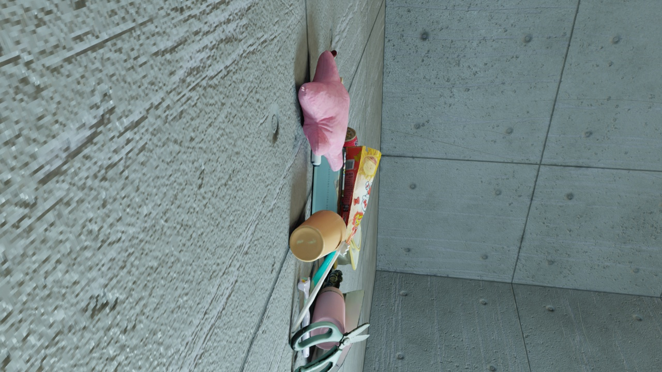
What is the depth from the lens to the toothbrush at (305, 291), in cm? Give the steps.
Opposite edges: (304, 277), (303, 357)
True size parallel to the image plane ≈ 14.9 cm
Size in the image = √((304 - 303)² + (357 - 277)²) = 80 px
Focal length ≈ 470 px
Distance from the camera = focal length × true size / size in the image = 470 × 14.9 / 80 = 87.5 cm
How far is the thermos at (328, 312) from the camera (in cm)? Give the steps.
Opposite edges: (328, 286), (328, 349)
True size parallel to the image plane ≈ 13.0 cm
Size in the image = 349 - 286 = 63 px
Distance from the camera = focal length × true size / size in the image = 470 × 13.0 / 63 = 97.0 cm
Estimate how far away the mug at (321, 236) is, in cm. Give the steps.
Opposite edges: (294, 256), (341, 216)
True size parallel to the image plane ≈ 10.3 cm
Size in the image = √((341 - 294)² + (256 - 216)²) = 62 px
Distance from the camera = focal length × true size / size in the image = 470 × 10.3 / 62 = 78.1 cm
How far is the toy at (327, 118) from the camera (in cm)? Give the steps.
Opposite edges: (321, 53), (338, 170)
True size parallel to the image plane ≈ 19.8 cm
Size in the image = √((338 - 321)² + (170 - 53)²) = 118 px
Distance from the camera = focal length × true size / size in the image = 470 × 19.8 / 118 = 78.9 cm
